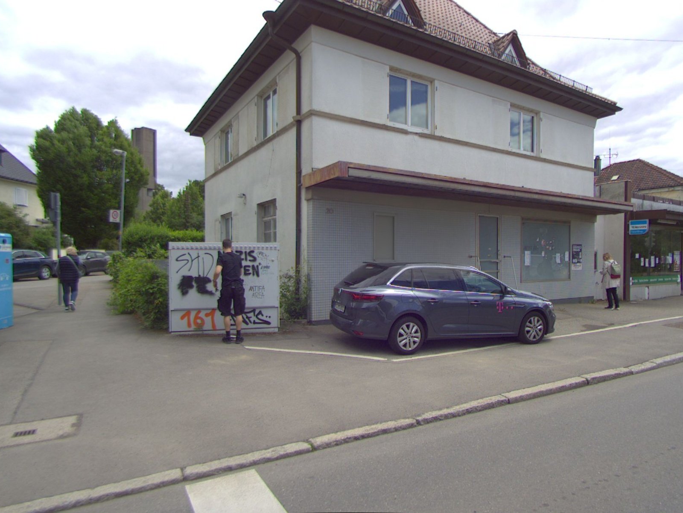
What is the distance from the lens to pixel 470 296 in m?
7.43

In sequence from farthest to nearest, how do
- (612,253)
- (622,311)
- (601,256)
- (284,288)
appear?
(612,253), (601,256), (622,311), (284,288)

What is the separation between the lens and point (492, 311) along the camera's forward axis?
7549 millimetres

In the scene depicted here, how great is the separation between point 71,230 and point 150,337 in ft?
95.5

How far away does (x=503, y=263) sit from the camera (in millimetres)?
12248

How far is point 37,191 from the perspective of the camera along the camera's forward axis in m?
30.7

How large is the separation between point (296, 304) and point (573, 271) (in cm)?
1019

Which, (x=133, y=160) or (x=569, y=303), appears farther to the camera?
(x=133, y=160)

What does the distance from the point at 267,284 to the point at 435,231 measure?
16.1ft

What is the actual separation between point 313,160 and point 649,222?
1577 centimetres

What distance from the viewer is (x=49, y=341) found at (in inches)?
294

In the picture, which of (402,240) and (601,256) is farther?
(601,256)

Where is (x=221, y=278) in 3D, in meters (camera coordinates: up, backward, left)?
(-0.36, -7.20, 2.03)

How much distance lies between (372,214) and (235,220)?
5.43 metres

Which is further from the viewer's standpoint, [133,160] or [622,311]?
[133,160]

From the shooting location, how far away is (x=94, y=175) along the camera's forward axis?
3079cm

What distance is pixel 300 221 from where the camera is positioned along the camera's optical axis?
30.7ft

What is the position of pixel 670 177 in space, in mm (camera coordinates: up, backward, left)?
(6267, -33744, -27063)

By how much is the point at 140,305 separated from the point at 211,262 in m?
2.01

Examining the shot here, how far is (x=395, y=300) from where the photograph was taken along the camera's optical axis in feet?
22.4

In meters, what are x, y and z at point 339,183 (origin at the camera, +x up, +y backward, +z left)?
(1.46, -8.71, 0.04)

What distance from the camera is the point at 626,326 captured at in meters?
9.65

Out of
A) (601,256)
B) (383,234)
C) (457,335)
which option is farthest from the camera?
(601,256)
